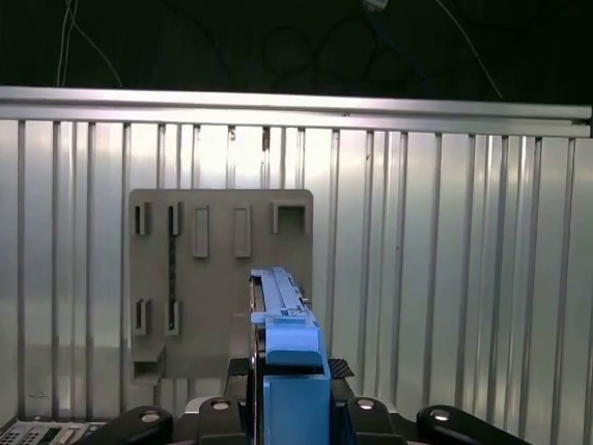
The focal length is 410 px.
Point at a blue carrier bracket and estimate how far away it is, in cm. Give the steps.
Location: (297, 393)
Opposite edges: (267, 366), (327, 361)
Size in pixels = √((327 − 267)² + (366 − 361)²) = 60 px
True size ≈ 1.9 cm
Distance from the camera = focal length × true size / size in pixels = 410 × 1.9 / 60 = 13.0 cm
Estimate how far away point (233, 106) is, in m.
0.470
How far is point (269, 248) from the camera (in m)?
0.465
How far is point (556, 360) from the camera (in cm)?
48.9
